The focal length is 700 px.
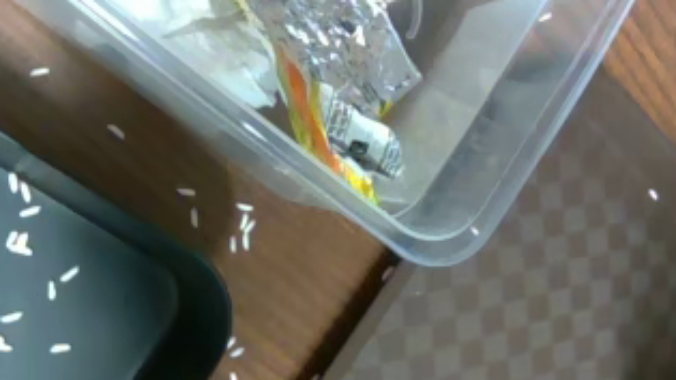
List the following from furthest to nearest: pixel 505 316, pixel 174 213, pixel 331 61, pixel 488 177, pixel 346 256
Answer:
pixel 505 316, pixel 346 256, pixel 174 213, pixel 331 61, pixel 488 177

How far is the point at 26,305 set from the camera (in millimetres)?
231

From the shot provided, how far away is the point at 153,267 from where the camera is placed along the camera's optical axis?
0.813 feet

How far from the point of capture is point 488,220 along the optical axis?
0.192 m

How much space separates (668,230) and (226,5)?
24.6cm

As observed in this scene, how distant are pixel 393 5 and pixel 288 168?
13.3 centimetres

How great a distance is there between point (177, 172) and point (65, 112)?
0.043 metres

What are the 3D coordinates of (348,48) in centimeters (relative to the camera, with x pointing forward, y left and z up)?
(23.7, -0.4, 4.7)

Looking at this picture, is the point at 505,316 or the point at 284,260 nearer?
the point at 284,260

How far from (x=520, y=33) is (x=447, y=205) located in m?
0.071

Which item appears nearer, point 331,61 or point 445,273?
point 331,61

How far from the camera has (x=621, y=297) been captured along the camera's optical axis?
33.4 cm

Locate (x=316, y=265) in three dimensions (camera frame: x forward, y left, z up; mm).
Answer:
(275, 9, -30)

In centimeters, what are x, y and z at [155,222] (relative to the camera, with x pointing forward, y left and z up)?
(25.0, 6.6, -1.2)

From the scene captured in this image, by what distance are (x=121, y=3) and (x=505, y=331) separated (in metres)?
0.206

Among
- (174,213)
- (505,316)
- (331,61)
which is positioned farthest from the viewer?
(505,316)

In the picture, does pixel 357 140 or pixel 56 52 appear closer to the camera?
pixel 357 140

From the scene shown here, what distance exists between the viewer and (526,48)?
22.7cm

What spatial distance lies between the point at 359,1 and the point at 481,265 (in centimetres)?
12.7

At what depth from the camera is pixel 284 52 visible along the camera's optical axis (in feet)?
0.735

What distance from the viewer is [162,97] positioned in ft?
0.820

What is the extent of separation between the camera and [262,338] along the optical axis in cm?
26.7

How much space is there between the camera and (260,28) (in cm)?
22.5
